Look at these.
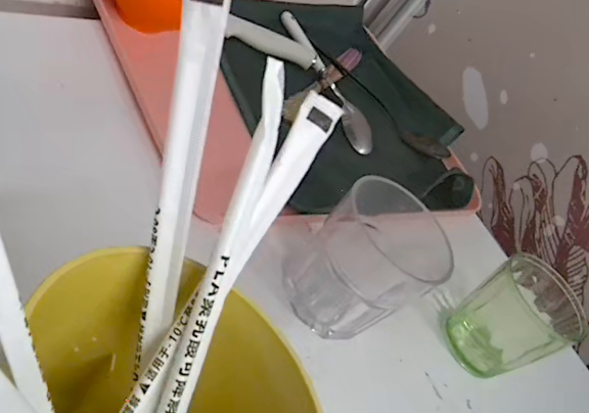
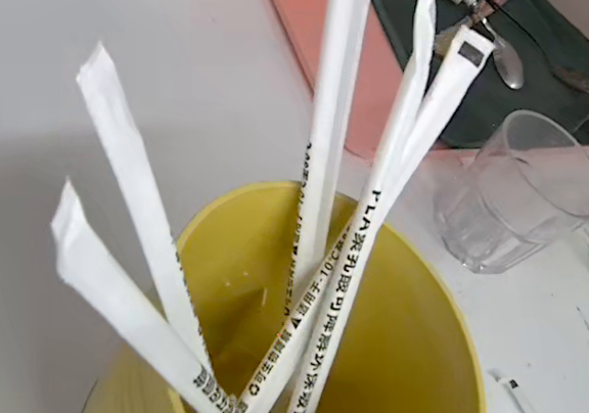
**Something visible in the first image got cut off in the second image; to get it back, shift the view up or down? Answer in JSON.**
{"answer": "up"}

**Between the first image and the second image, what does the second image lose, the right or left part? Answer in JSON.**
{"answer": "right"}

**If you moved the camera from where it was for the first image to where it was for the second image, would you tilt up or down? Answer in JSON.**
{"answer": "down"}

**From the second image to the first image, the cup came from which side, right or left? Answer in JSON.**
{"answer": "right"}

